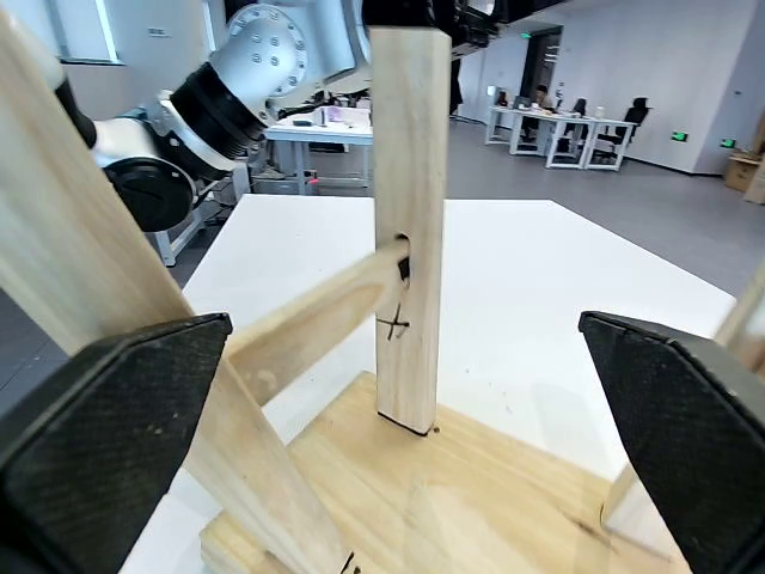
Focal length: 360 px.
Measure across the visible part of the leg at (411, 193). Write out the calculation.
Actual span ≈ 22.4 cm
Edges: (411, 29), (411, 429)
Span in pixels = 429 − 29 = 400 px
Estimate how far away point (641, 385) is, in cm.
7.5
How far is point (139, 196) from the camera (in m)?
0.258
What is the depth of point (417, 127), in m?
0.171
